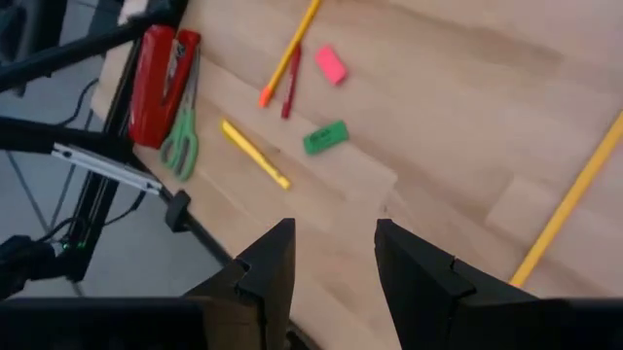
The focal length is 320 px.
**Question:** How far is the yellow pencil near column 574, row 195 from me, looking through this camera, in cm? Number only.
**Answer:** 22.2

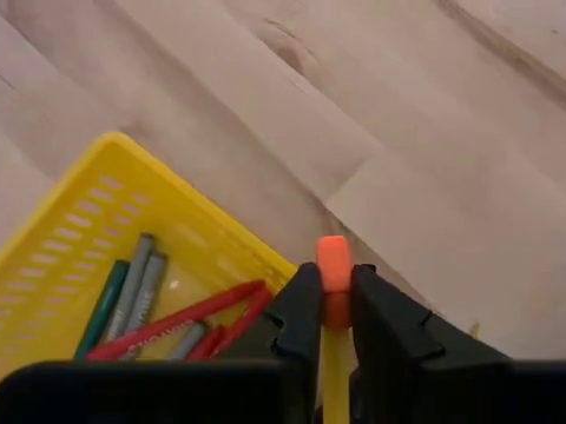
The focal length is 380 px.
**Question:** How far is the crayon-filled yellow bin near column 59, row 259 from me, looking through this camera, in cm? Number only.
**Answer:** 17.1

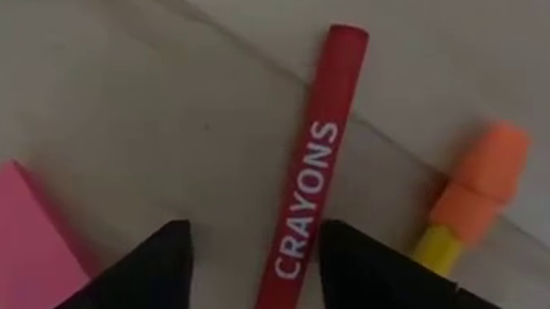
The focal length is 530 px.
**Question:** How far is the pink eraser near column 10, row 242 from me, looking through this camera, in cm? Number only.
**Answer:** 9.6

